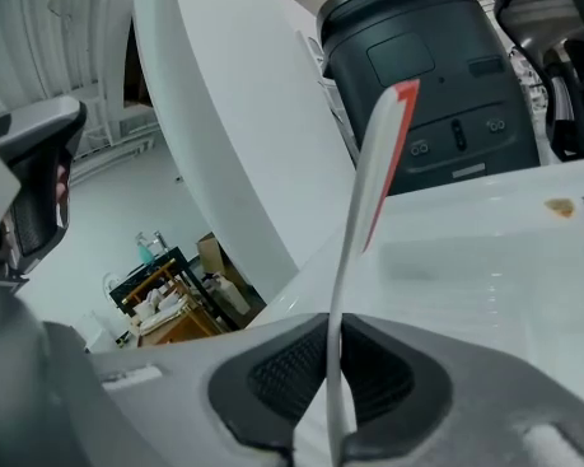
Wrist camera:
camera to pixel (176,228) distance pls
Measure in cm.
About 326.6cm.
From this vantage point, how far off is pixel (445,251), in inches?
Roughly 7.0in.
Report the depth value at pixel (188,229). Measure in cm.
Somewhere near 339.7cm.
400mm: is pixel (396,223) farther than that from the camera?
No.
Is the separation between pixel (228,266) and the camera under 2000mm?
Yes.
